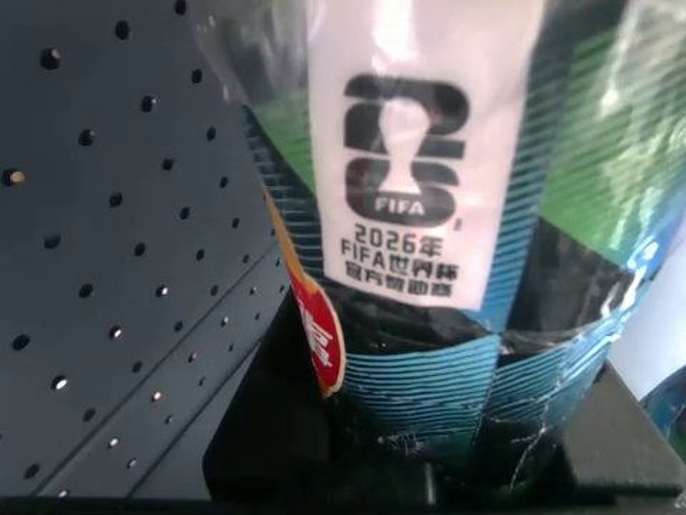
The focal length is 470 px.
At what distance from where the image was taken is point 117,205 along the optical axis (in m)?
0.172

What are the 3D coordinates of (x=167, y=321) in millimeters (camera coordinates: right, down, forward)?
(-79, 29, 216)

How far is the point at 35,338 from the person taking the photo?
0.161 meters

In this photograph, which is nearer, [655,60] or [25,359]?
[655,60]

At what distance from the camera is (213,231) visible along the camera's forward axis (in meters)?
0.223

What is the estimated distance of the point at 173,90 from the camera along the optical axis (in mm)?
175

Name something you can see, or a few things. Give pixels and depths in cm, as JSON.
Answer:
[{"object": "can", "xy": [419, 215], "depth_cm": 4.6}]

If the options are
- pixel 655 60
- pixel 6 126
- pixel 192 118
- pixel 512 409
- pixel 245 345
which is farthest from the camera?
pixel 245 345

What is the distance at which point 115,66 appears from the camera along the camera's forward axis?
15.2 centimetres

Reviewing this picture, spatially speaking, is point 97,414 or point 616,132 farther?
point 97,414

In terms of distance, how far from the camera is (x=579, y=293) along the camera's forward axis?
0.049m

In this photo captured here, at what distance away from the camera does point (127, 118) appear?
0.533ft

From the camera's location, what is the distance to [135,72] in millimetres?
159

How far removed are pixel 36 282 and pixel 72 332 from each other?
2.7 cm

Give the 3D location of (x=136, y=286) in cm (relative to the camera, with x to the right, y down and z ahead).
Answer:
(-8.3, 1.2, 19.2)

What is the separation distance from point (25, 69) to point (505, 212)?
141mm

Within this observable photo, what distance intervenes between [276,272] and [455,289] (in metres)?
0.243

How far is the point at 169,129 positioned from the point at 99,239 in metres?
0.048
